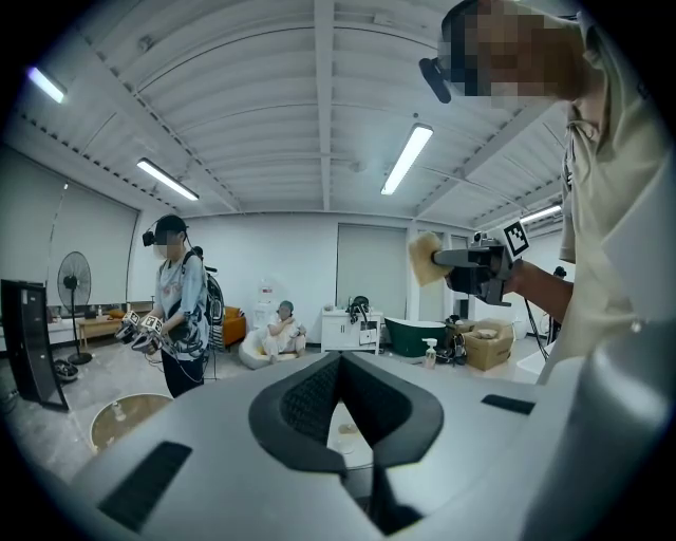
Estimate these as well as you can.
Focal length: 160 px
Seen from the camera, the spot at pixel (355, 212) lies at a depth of 3.02 m.
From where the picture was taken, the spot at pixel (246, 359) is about 1.86 m away.
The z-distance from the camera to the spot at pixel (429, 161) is 1.72 m.
